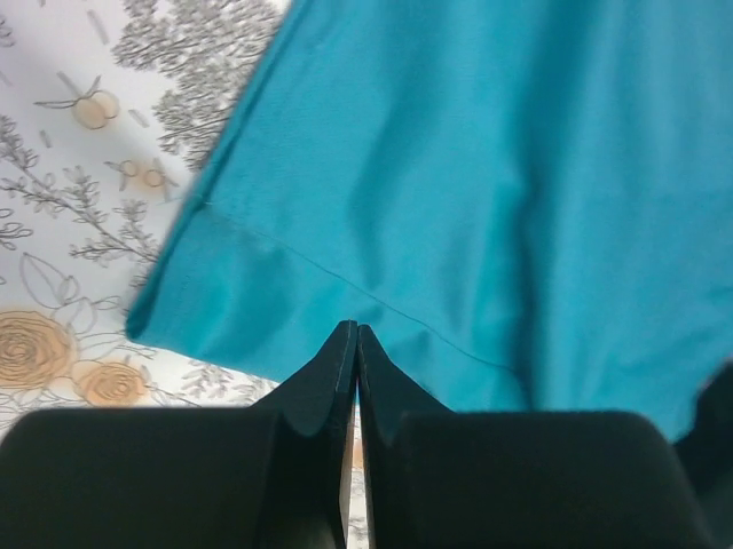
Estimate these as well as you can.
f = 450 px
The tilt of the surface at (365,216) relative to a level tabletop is 15°.
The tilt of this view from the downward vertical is 35°.
